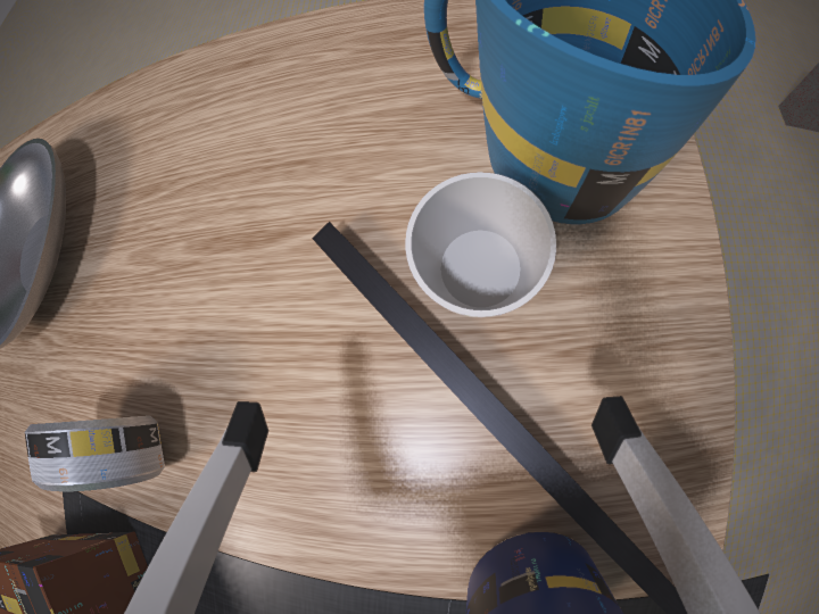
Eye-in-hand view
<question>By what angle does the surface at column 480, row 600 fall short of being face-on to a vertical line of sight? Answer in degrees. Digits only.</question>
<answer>90</answer>
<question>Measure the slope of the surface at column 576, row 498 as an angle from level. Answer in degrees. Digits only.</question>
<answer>0</answer>
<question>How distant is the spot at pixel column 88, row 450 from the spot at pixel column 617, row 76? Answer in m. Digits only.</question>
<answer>0.253</answer>
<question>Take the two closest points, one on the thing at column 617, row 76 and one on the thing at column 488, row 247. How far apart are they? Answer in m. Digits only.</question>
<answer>0.008</answer>
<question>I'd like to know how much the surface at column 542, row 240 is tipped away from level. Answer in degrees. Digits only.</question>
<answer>82</answer>
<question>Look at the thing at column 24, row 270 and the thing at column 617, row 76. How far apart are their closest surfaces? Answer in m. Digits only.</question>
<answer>0.270</answer>
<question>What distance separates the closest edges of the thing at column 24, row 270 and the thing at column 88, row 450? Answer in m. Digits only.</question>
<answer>0.088</answer>
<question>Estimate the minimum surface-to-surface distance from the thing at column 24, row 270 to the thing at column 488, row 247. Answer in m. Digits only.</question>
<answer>0.255</answer>
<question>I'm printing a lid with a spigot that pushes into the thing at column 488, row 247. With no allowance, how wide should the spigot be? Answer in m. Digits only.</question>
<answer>0.055</answer>
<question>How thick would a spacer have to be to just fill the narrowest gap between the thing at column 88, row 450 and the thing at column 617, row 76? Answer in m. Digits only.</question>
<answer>0.223</answer>
